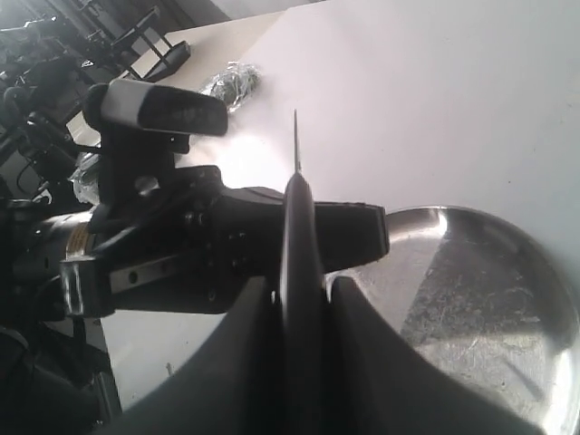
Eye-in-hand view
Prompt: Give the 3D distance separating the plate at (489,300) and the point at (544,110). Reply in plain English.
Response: Approximately 21.4 centimetres.

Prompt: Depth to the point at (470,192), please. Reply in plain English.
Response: It's about 41.0 centimetres away.

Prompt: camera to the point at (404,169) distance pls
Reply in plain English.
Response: 48.2 centimetres, roughly.

